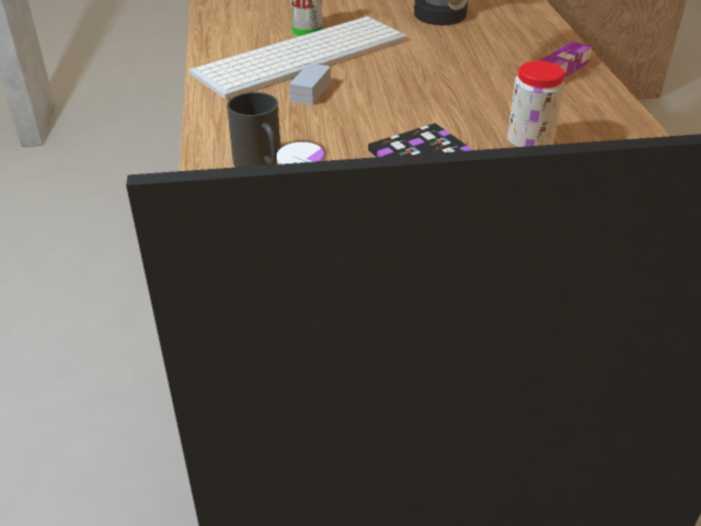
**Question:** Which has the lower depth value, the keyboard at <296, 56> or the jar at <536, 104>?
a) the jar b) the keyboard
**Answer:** a

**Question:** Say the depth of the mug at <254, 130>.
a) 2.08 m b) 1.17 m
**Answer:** b

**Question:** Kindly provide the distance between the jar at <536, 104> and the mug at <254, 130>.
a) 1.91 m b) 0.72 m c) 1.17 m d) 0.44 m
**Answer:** d

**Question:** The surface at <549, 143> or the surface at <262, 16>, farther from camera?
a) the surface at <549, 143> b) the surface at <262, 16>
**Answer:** b

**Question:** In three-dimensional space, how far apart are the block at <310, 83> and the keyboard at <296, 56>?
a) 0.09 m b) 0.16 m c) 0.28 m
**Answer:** b

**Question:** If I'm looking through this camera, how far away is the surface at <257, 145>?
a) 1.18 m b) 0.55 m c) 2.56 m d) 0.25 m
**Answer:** a

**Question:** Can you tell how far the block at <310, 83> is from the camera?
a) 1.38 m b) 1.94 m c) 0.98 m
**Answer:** a

